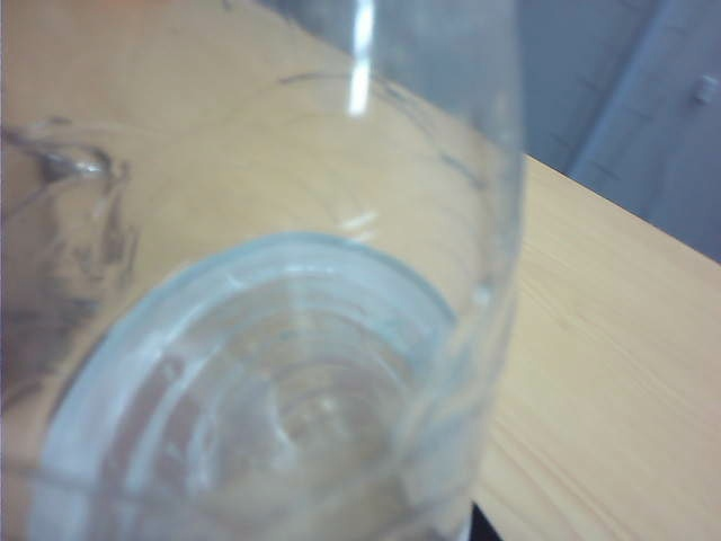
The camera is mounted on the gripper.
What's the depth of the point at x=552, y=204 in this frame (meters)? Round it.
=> 0.50 meters
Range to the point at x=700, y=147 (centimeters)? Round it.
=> 146 centimeters
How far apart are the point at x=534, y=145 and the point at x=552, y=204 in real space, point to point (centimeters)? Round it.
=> 137 centimeters
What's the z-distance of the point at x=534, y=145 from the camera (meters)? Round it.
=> 1.76 meters
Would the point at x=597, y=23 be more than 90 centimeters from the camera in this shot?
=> yes
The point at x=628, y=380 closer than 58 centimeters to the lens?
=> yes
